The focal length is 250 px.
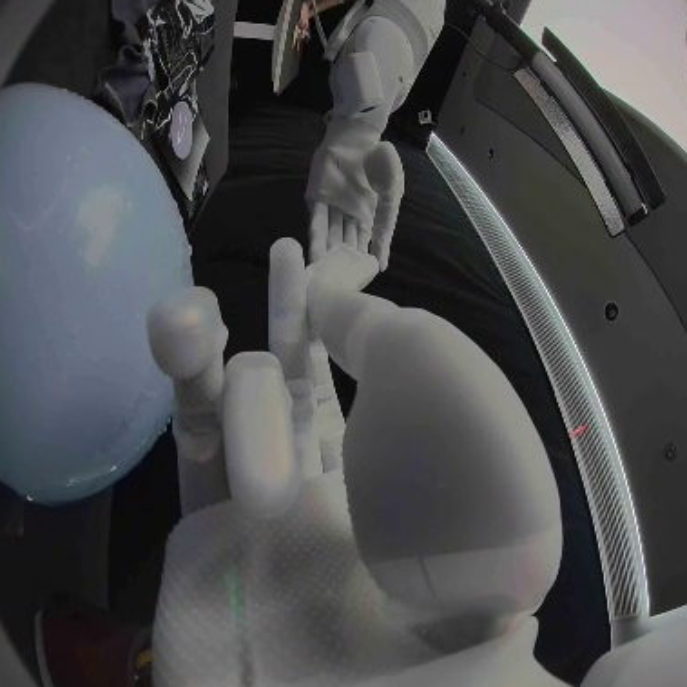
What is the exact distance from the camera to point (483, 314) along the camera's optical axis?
117.6cm

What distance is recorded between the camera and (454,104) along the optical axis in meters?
1.975

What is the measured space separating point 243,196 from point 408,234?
915mm

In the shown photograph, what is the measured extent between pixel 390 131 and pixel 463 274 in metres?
1.927

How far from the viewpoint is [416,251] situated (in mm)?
1273

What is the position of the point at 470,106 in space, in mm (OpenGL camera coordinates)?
(1182, 1881, -1748)

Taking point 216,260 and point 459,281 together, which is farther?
point 459,281

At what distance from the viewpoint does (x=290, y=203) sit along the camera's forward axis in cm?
114.3

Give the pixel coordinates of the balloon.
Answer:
[51,285]

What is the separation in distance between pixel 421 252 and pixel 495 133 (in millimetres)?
1307

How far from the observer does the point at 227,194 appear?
3.479 feet

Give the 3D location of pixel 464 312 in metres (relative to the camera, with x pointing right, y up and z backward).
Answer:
(0.611, 0.130, -1.129)

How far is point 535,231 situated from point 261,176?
1707mm

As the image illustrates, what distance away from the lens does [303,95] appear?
2002 mm

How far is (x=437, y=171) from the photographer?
7.412 feet

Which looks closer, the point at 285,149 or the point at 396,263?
the point at 396,263

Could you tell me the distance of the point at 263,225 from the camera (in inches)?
39.62

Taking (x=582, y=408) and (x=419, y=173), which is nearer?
(x=582, y=408)
